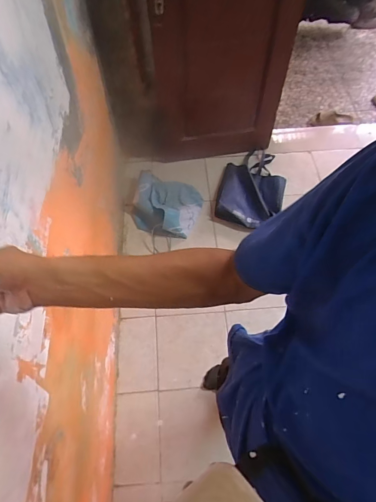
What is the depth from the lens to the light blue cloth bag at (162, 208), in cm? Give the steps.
Edges: (134, 195), (197, 216)
Real span parallel to the image plane ~ 33.0 cm
Span in the image = sqrt((197 - 134)**2 + (216 - 195)**2) = 66 px
Focal length ~ 340 px
Depth = focal length * real span / span in the image = 340 * 33.0 / 66 = 170.0 cm
